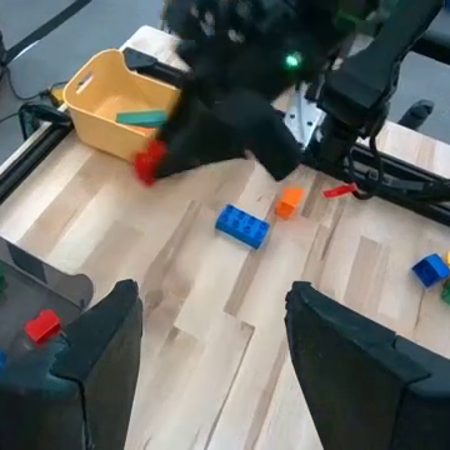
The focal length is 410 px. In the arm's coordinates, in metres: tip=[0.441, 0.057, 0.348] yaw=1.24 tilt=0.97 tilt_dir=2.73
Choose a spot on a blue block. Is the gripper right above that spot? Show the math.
Blue block: at (248, 229)
Where the gripper would land: below the picture
Offset right in the picture ≈ 0.118 m
Offset up in the picture ≈ 0.257 m
Picture right, in the arm's axes = (cos(yaw), sin(yaw)) = (cos(1.24), sin(1.24)) = (0.325, 0.946)
Picture up, in the arm's axes = (-sin(yaw), cos(yaw)) = (-0.946, 0.325)
Move = offset right × picture right + offset up × picture up = 0.118 × (0.325, 0.946) + 0.257 × (-0.946, 0.325) = (-0.205, 0.195) m
Goal = tip + move = (0.441, 0.057) + (-0.205, 0.195) = (0.236, 0.252) m
Length of the move = √((-0.205)² + 0.195²) = 0.283 m
Lined up (within 0.02 m)? 0.283 ≥ 0.02, so no
